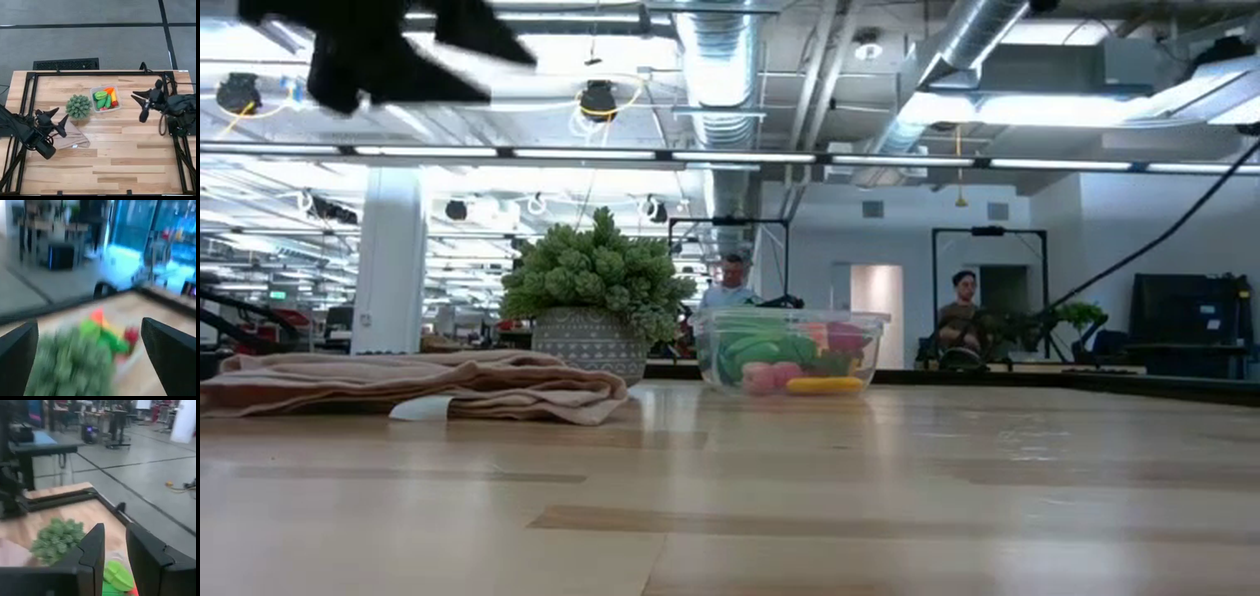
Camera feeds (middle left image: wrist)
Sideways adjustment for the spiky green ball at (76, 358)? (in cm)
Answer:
Left 0.6 cm.
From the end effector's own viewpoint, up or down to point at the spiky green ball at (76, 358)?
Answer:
Down.
